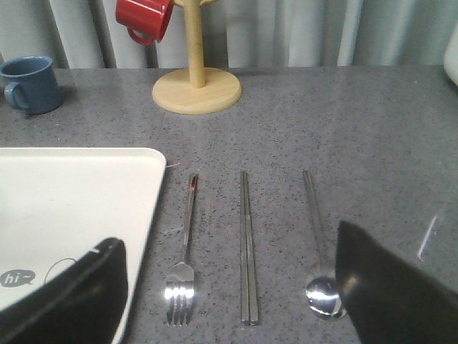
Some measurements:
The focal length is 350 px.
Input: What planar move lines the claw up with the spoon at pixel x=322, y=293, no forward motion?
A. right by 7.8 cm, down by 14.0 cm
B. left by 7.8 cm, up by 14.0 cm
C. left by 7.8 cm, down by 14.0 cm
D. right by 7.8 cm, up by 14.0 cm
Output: A
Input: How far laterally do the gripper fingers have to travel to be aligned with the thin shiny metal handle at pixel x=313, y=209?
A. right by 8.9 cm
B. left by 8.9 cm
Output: A
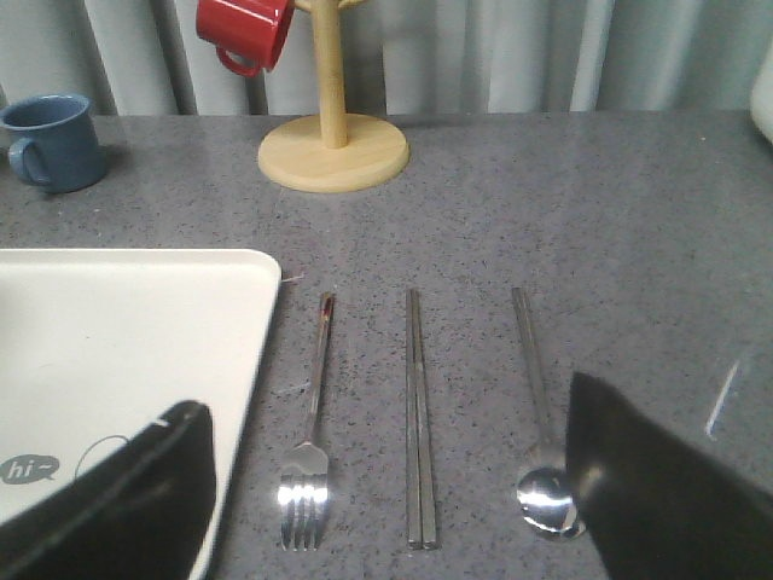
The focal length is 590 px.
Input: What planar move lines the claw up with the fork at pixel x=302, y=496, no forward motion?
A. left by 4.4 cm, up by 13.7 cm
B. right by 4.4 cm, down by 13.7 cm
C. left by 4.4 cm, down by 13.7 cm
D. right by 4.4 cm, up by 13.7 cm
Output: C
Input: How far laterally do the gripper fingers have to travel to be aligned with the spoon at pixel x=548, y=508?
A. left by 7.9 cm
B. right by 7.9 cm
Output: B
